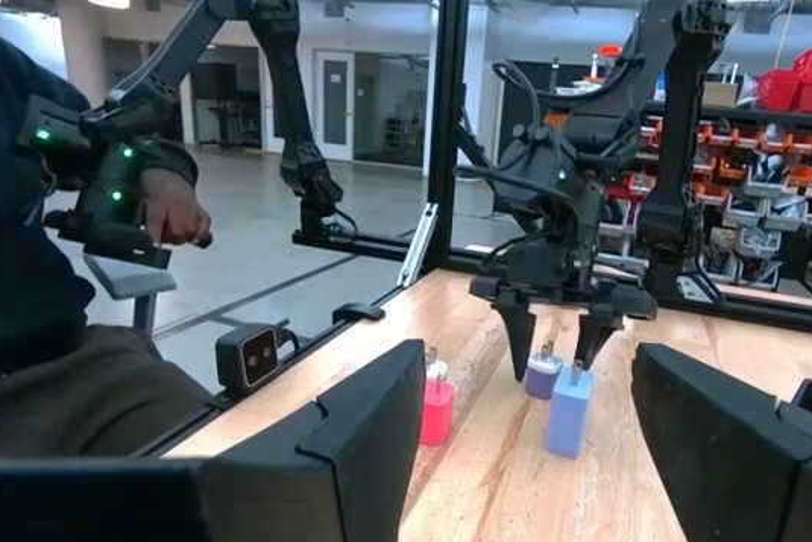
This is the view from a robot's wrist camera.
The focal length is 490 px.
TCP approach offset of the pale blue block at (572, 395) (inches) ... 8.7
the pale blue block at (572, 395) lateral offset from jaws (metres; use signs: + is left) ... -0.061
